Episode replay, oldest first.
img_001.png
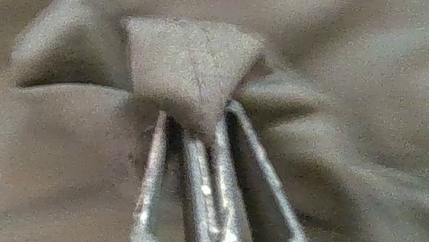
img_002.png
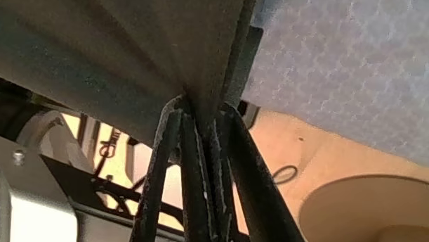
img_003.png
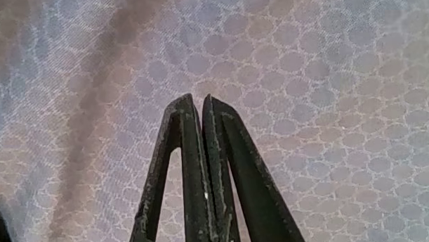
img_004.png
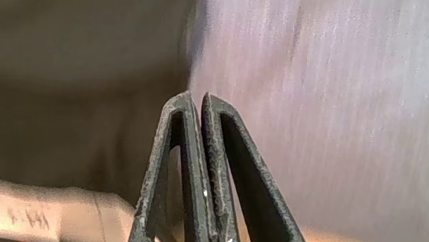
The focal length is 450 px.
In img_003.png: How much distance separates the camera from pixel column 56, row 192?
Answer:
0.175 m
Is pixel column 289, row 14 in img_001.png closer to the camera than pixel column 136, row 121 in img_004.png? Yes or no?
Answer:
yes
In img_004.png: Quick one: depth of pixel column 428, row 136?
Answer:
0.294 m
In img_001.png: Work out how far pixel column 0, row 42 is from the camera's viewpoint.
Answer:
0.195 m
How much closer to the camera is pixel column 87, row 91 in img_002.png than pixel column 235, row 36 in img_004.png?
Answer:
0.142 m
